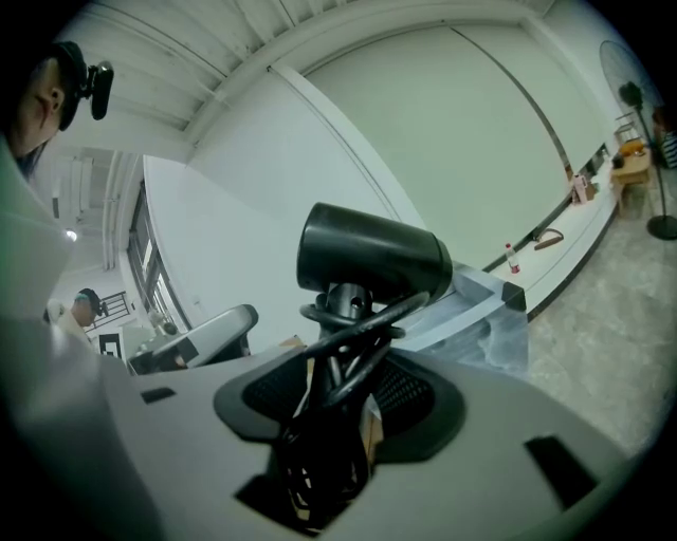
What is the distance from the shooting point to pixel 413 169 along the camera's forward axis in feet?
2.745

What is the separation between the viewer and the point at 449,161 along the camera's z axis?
0.772m

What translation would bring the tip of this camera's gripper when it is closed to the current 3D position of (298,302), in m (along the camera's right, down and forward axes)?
(-0.254, 0.172, 0.893)

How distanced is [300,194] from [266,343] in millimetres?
1141

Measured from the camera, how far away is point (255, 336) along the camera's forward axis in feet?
3.818

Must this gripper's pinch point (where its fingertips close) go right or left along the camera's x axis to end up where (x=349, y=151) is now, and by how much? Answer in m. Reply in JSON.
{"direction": "right", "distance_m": 0.062}

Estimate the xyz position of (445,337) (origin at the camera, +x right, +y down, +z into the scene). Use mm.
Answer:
(234, 154, 297)

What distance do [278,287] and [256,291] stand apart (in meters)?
0.201

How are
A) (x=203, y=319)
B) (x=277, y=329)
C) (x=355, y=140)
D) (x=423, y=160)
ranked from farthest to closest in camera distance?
(x=203, y=319) > (x=277, y=329) > (x=423, y=160) > (x=355, y=140)

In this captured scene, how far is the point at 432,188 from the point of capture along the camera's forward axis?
836 mm

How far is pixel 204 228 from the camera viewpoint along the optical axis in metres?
1.072

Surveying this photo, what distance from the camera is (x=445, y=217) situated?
854mm

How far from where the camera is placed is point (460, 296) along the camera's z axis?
55.5 centimetres

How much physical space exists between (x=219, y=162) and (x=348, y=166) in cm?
102.7

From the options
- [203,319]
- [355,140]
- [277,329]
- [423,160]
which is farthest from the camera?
[203,319]

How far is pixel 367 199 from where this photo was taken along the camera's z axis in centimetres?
78.3

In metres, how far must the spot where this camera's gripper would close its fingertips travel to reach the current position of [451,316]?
0.591

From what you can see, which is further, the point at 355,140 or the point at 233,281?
the point at 233,281

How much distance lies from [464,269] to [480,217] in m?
0.661

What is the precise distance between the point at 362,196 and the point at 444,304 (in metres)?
0.650

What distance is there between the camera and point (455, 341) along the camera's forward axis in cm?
29.4

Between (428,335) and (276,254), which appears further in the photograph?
(276,254)

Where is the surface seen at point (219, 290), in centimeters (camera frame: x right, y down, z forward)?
(-101.3, 18.7, 116.0)

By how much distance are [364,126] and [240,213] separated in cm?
101.7

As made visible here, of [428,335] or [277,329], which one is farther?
[277,329]

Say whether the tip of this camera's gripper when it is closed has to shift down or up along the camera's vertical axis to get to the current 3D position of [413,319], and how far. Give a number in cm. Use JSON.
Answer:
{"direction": "down", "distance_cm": 17.2}

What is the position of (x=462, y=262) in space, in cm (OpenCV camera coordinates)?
(79.7, -3.5, 88.0)
